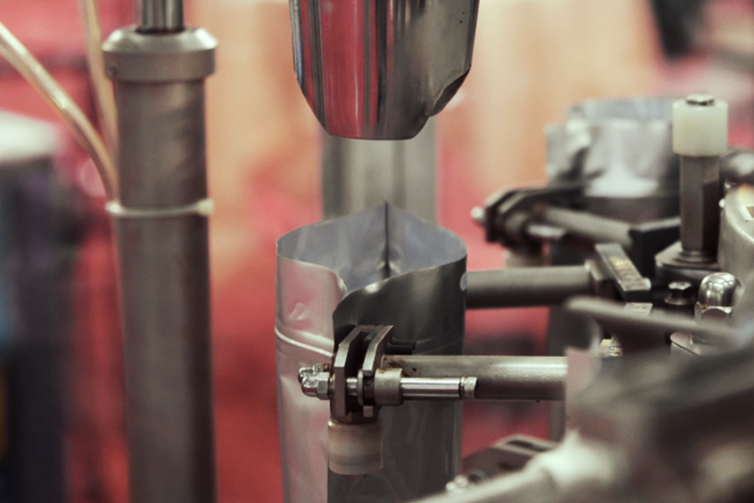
Prompt: wondering how long the white zip tie at (162, 212) is
Response: It's 4.2 cm long.

Prompt: How much is the width of the metal fitting at (717, 297)?
Response: Close to 1.6 cm.

Prompt: Between the metal rod at (493, 374) and the white plastic roller at (699, 127), what's closest to the camera?
Response: The metal rod, I think.

Prompt: What width must the gripper clear to close on the white zip tie at (162, 212)?
Response: Around 0.4 cm across.

